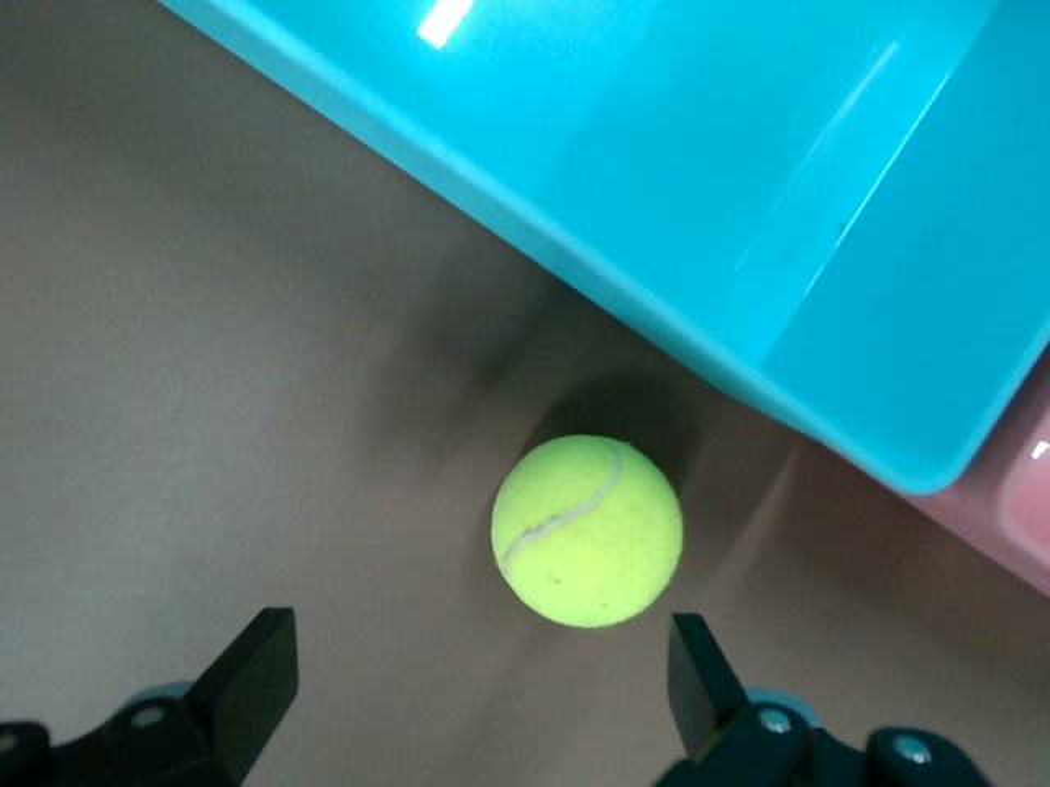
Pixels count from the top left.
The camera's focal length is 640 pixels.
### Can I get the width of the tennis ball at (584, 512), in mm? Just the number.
65

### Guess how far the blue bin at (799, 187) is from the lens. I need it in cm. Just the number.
26.3

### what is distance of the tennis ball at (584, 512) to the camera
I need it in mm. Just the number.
205

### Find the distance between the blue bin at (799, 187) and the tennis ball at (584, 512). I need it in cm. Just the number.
16.6

